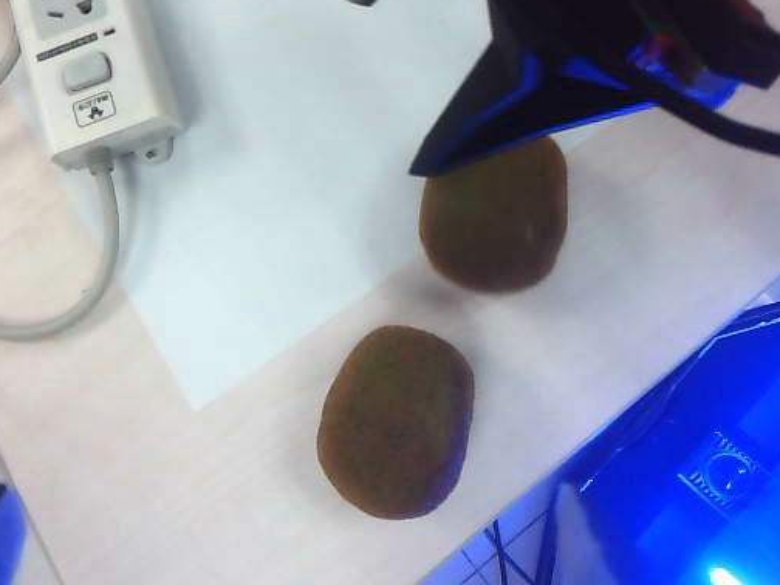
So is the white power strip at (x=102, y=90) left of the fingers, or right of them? left
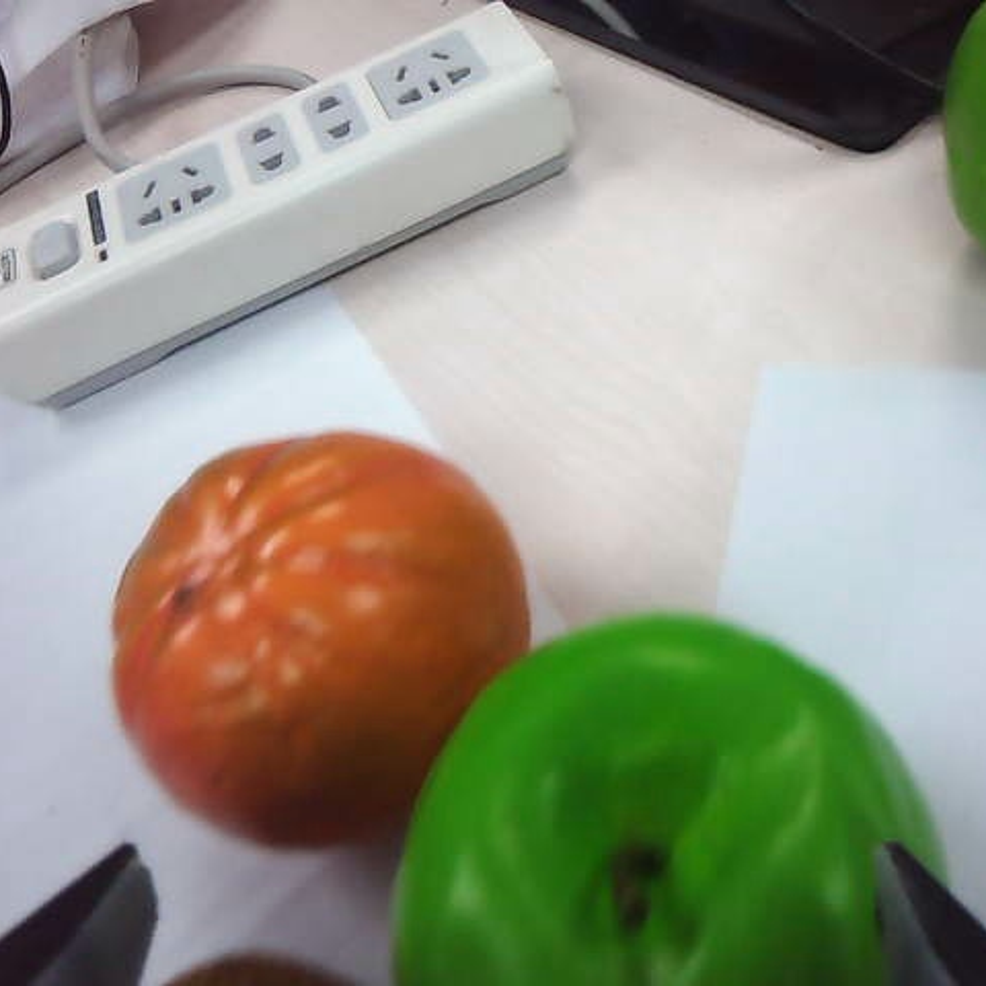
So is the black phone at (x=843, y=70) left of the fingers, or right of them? right
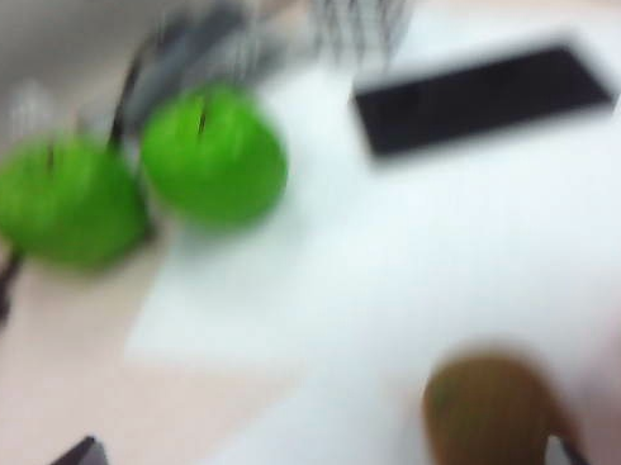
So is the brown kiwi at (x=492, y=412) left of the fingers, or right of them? right
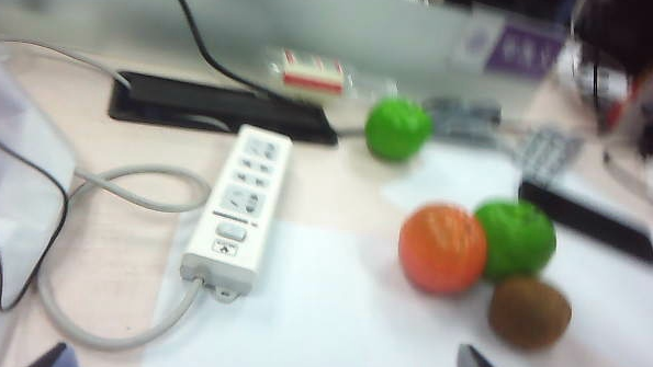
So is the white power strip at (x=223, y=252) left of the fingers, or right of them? left
